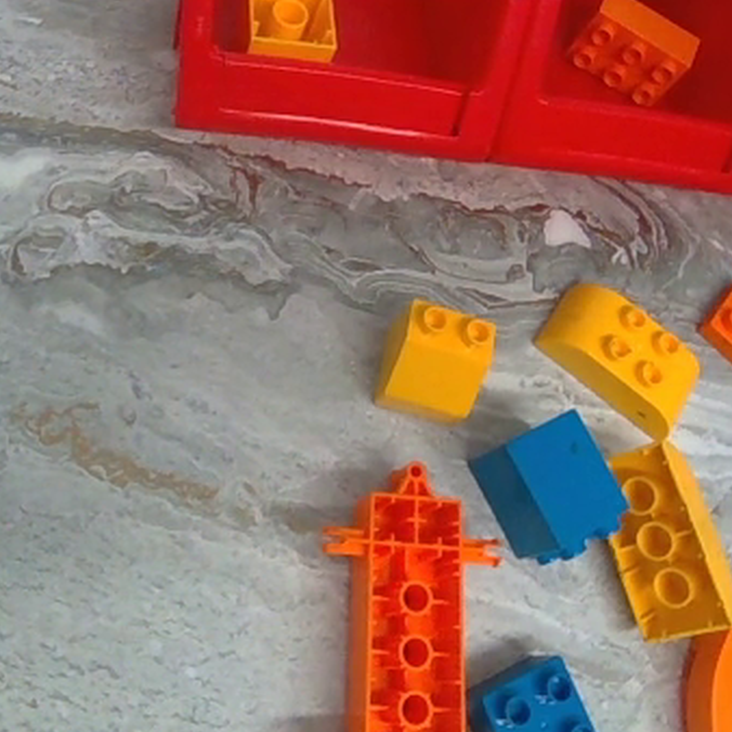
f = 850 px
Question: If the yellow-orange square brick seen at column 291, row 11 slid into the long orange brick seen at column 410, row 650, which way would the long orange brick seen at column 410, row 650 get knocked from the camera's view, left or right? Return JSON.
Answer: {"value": "right"}

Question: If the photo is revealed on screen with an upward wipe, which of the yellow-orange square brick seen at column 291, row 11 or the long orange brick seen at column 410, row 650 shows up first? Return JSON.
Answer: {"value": "the long orange brick"}

